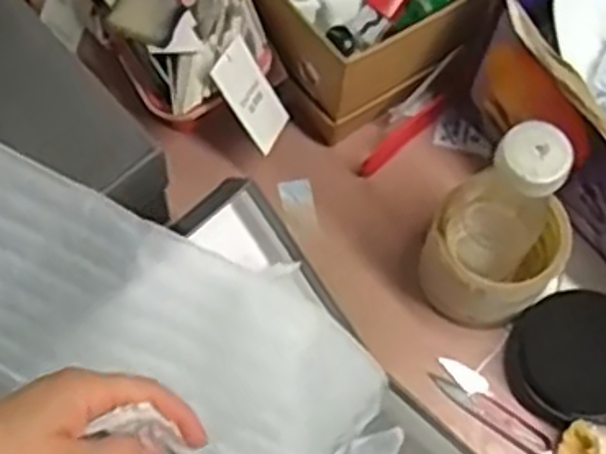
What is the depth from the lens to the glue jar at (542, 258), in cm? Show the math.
Edges: (493, 168), (430, 305)
Actual size parallel to the image plane ≈ 10.3 cm
Size in the image = √((493 − 430)² + (305 − 168)²) = 151 px
Focal length ≈ 920 px
Distance from the camera = focal length × actual size / size in the image = 920 × 10.3 / 151 = 62.8 cm
